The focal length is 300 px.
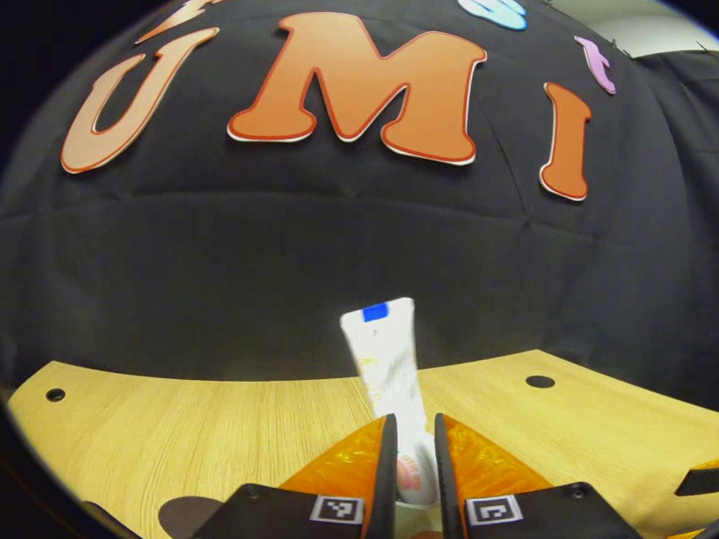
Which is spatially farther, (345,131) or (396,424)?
(345,131)

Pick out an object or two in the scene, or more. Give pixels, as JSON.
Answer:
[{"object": "toothpaste", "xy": [387, 368]}]

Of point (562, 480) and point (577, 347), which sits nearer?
point (562, 480)

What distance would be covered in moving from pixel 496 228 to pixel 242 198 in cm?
43.3

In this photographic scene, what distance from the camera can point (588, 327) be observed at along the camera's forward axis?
634 millimetres

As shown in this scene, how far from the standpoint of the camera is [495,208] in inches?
18.91

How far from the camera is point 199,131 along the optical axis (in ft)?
1.13

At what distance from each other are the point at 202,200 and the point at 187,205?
2.5 centimetres

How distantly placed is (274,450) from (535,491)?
32.7cm

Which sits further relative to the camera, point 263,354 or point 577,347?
point 577,347

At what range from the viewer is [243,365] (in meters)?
0.45

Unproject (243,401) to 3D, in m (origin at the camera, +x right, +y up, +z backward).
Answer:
(-0.194, -0.226, -0.394)

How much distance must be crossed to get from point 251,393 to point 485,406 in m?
0.38

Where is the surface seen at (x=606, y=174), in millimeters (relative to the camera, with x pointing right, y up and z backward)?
(619, 312, -524)

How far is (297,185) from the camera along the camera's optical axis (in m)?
0.41

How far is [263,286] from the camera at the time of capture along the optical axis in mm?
430

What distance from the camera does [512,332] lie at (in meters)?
0.57

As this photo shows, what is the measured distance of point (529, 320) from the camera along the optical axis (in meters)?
0.57
